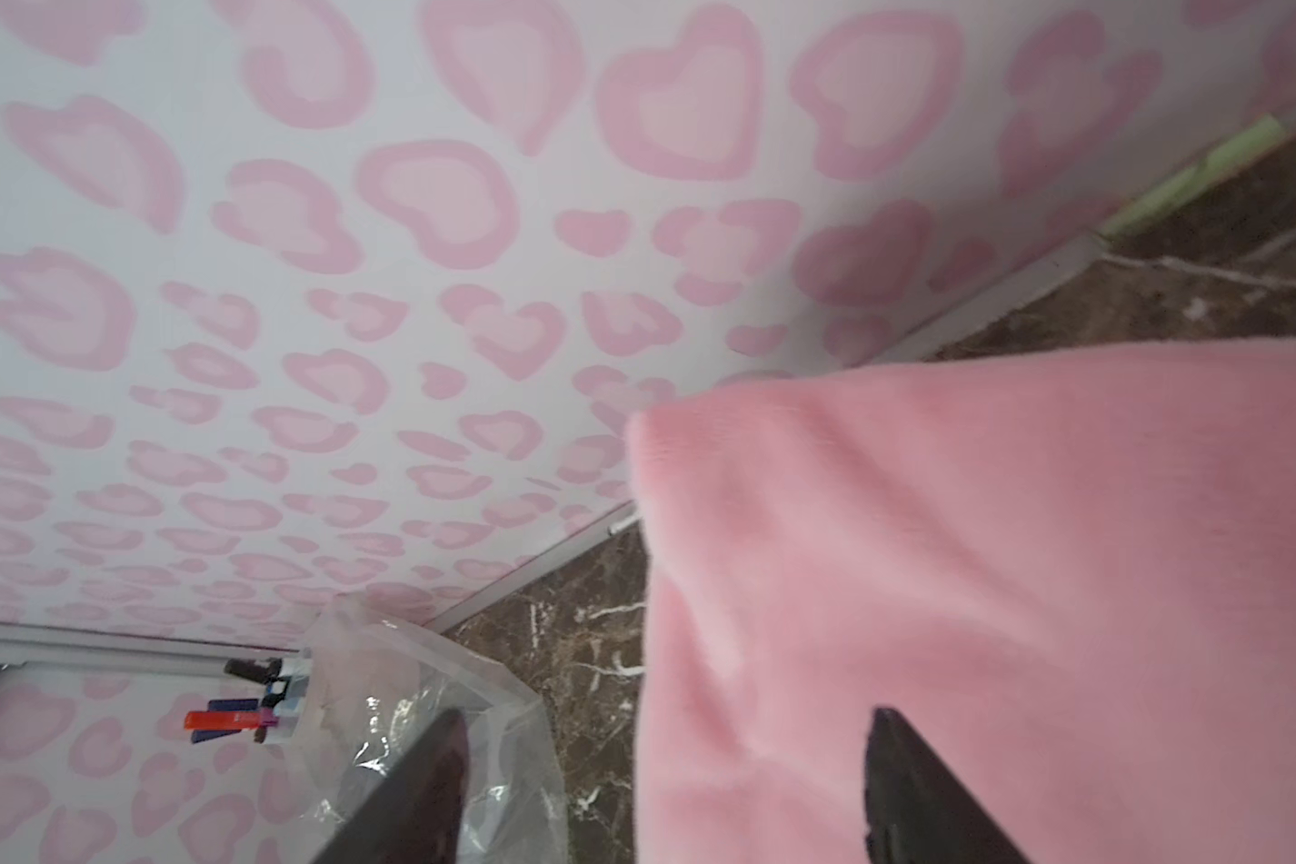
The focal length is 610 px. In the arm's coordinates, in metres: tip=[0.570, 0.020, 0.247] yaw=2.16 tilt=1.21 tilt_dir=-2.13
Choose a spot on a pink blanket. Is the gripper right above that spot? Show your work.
Pink blanket: pixel (1173, 571)
Going straight down, the gripper lands at: (975, 774)
Error right in the picture ≈ 0.056 m
Error up in the picture ≈ 0.036 m
Picture right, in the arm's axes = (cos(yaw), sin(yaw)) = (cos(2.16), sin(2.16)) = (-0.556, 0.831)
Picture up, in the arm's axes = (-sin(yaw), cos(yaw)) = (-0.831, -0.556)
Move = error right × picture right + error up × picture up = 0.056 × (-0.556, 0.831) + 0.036 × (-0.831, -0.556) = (-0.061, 0.027) m
Goal = tip + move = (0.570, 0.020) + (-0.061, 0.027) = (0.509, 0.047) m
Length of the move = √((-0.061)² + 0.027²) = 0.067 m
Lined up (within 0.02 m)? 0.067 ≥ 0.02, so no
